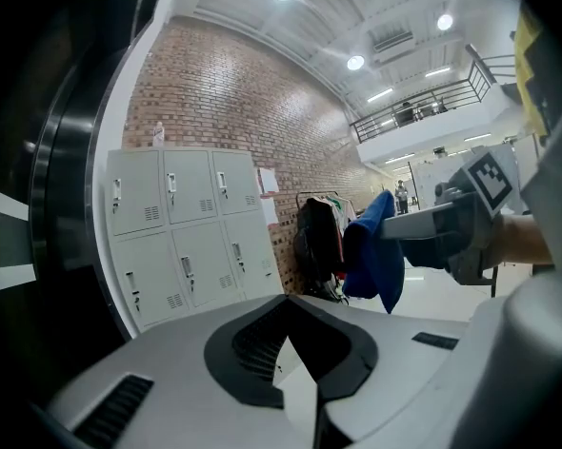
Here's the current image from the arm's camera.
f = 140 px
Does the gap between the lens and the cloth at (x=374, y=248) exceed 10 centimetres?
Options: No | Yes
Yes

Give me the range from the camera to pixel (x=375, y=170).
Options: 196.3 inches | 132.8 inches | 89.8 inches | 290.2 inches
196.3 inches

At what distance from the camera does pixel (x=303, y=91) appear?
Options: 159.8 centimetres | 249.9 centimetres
249.9 centimetres

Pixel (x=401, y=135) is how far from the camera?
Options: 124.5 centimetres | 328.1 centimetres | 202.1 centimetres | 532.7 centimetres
328.1 centimetres

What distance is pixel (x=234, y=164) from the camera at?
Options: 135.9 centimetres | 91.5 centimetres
91.5 centimetres

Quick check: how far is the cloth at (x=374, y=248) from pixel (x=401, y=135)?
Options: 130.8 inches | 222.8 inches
222.8 inches

